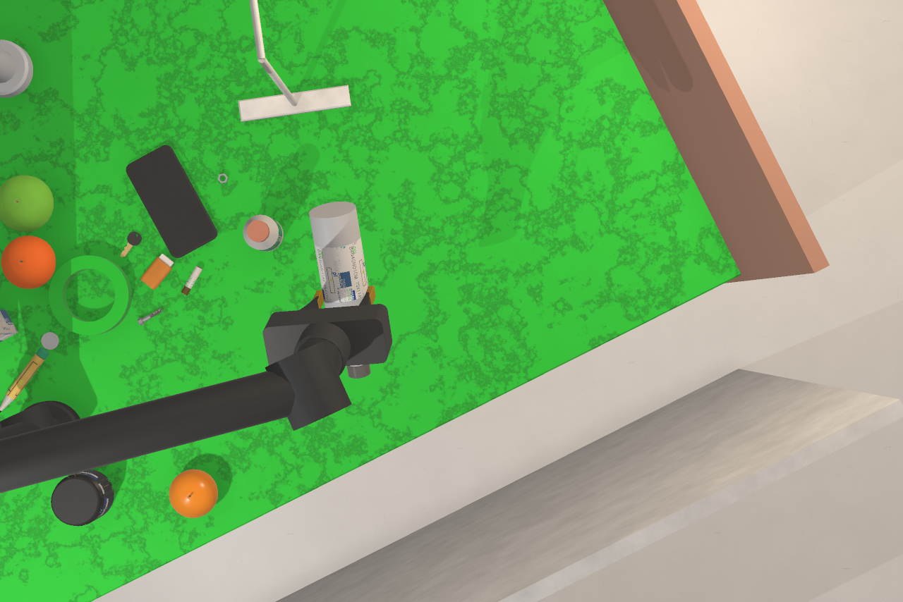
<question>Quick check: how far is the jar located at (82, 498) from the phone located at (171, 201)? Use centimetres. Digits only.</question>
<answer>44</answer>
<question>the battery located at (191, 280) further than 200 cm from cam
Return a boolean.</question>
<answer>True</answer>
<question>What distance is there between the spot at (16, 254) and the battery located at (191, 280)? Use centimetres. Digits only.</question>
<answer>25</answer>
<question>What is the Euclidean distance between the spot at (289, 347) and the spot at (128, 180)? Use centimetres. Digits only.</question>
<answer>53</answer>
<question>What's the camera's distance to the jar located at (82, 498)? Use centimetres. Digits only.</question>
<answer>229</answer>
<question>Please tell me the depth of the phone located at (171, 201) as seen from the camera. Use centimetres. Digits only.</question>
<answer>238</answer>
